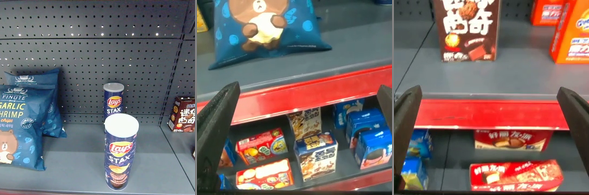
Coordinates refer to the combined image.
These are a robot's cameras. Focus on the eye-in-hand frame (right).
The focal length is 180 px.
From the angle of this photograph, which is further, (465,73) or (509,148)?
(509,148)

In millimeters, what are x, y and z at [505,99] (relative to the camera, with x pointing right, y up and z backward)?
(19, -3, -245)

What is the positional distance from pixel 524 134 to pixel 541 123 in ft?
1.25

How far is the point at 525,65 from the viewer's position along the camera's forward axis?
0.994 ft

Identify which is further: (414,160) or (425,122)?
(414,160)

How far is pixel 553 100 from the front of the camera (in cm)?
24.9

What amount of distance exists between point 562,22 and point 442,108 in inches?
8.88

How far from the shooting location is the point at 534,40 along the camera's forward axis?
0.38m

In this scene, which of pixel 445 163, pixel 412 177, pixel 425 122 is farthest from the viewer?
pixel 445 163

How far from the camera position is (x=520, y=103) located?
9.50 inches

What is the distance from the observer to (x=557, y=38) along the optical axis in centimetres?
30.0

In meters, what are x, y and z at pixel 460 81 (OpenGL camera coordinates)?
(-0.047, 0.024, -0.262)

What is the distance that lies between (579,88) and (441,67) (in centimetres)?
21.4

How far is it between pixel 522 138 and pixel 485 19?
47.0 centimetres

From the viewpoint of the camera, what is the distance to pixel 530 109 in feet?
0.80

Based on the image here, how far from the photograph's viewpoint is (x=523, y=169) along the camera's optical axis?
0.49 m

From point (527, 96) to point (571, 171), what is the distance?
20.07 inches

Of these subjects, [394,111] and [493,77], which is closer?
[394,111]

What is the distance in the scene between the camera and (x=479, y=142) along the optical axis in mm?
657

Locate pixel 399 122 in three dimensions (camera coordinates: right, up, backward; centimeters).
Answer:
(-4.7, -1.3, -8.6)

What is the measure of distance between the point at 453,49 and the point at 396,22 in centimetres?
27.7

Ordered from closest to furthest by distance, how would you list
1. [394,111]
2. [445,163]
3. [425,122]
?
[394,111] → [425,122] → [445,163]

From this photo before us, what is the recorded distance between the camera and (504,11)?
0.48 m
